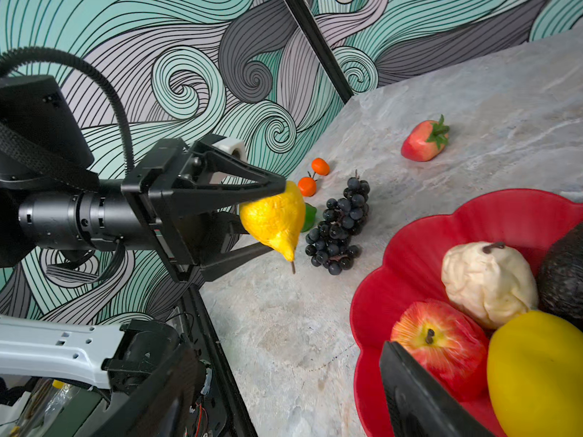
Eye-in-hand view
Report the depth value at the surface at (552,301). Use a full sentence.
Answer:
From the viewpoint of this photo, the surface at (552,301) is 7.2 inches away.
Which has the larger depth value, the surface at (51,125) or the surface at (317,177)? Use a full sentence.
Answer:
Between the surface at (317,177) and the surface at (51,125), the one that lies farther from the camera is the surface at (317,177).
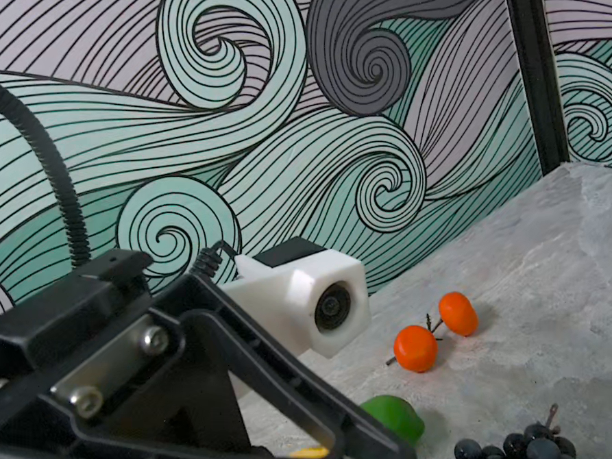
Report the depth value at the surface at (375,40). Use a full sentence.
Answer:
From the viewpoint of this photo, the surface at (375,40) is 23.9 inches away.
Which has the larger depth value, the surface at (240,338) or the surface at (347,178)? Use a full sentence.
Answer:
Between the surface at (347,178) and the surface at (240,338), the one that lies farther from the camera is the surface at (347,178).
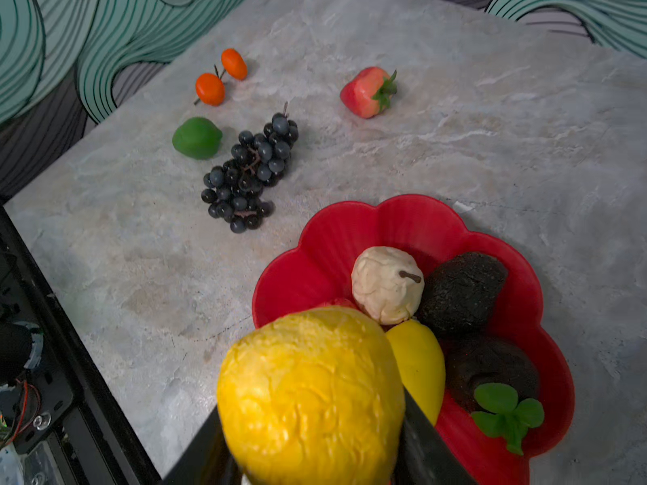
Report the depth value at the surface at (72,60). Use a full sentence.
Answer:
From the viewpoint of this photo, the surface at (72,60) is 17.2 inches away.
Which has the larger depth value, the surface at (108,356) or the surface at (362,295)? Use a full sentence.
Answer:
Between the surface at (362,295) and the surface at (108,356), the one that lies farther from the camera is the surface at (108,356).
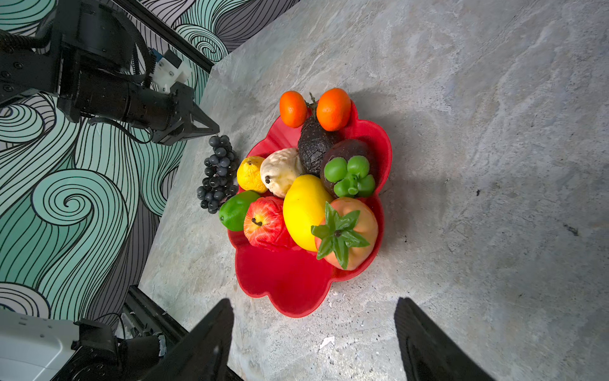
Report the depth value at the surface at (422,201). Use a full sentence.
Answer:
From the viewpoint of this photo, the surface at (422,201) is 8.7 inches away.
Which has the larger depth value, the surface at (353,181) or the surface at (68,293)? Use a full sentence.
Answer:
Between the surface at (68,293) and the surface at (353,181), the one that lies farther from the camera is the surface at (68,293).
